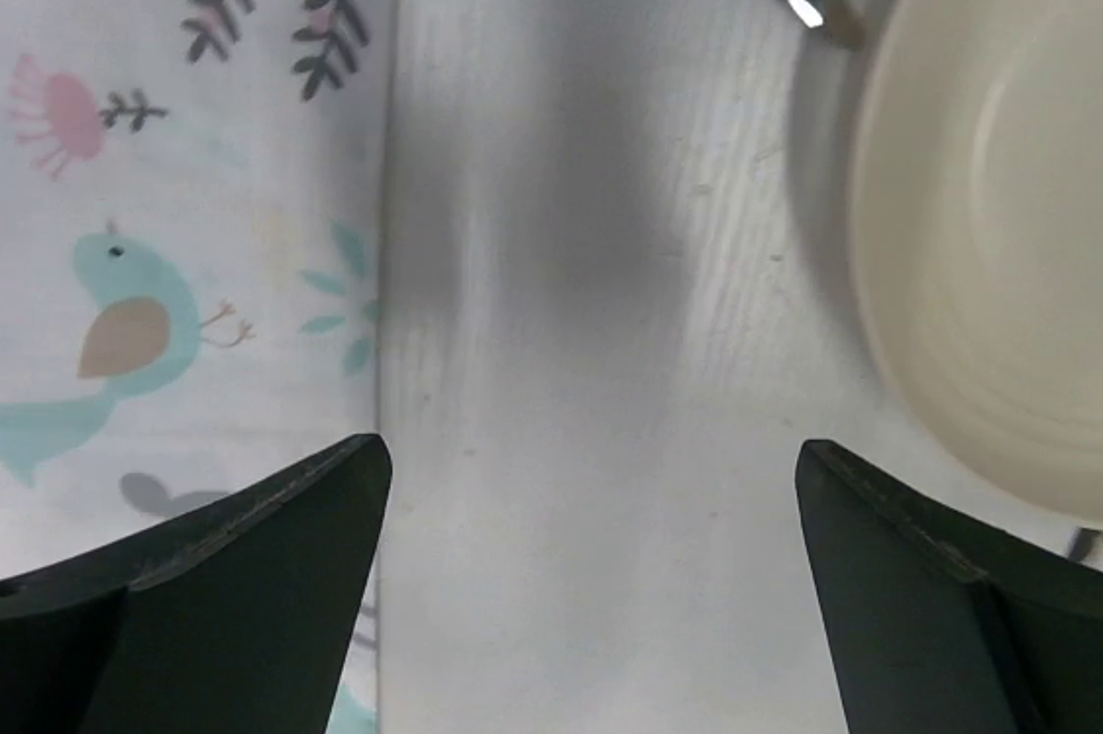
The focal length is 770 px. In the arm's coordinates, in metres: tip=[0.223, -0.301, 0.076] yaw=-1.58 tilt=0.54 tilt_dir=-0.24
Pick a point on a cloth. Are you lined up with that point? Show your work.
Cloth: at (199, 30)
Going straight down, the gripper lands at: (571, 358)
Offset right in the image: about -0.078 m
Offset up in the image: about 0.078 m
Image right, in the arm's axes = (cos(yaw), sin(yaw)) = (cos(-1.58), sin(-1.58)) = (-0.009, -1.000)
Image up, in the arm's axes = (-sin(yaw), cos(yaw)) = (1.000, -0.009)
Move = offset right * image right + offset up * image up = -0.078 * (-0.009, -1.000) + 0.078 * (1.000, -0.009) = (0.079, 0.077) m
Target = tip + move = (0.223, -0.301) + (0.079, 0.077) = (0.302, -0.224) m
Distance to move = sqrt(0.079^2 + 0.077^2) = 0.110 m
Lined up (within 0.02 m)? 0.110 >= 0.02, so no
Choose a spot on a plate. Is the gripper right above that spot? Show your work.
Plate: at (1052, 169)
Going straight down, the gripper lands at: (571, 358)
Offset right in the image: about 0.122 m
Offset up in the image: about 0.048 m
Image right, in the arm's axes = (cos(yaw), sin(yaw)) = (cos(-1.58), sin(-1.58)) = (-0.009, -1.000)
Image up, in the arm's axes = (-sin(yaw), cos(yaw)) = (1.000, -0.009)
Move = offset right * image right + offset up * image up = 0.122 * (-0.009, -1.000) + 0.048 * (1.000, -0.009) = (0.047, -0.122) m
Target = tip + move = (0.223, -0.301) + (0.047, -0.122) = (0.270, -0.423) m
Distance to move = sqrt(0.047^2 + (-0.122)^2) = 0.131 m
Lined up (within 0.02 m)? 0.131 >= 0.02, so no
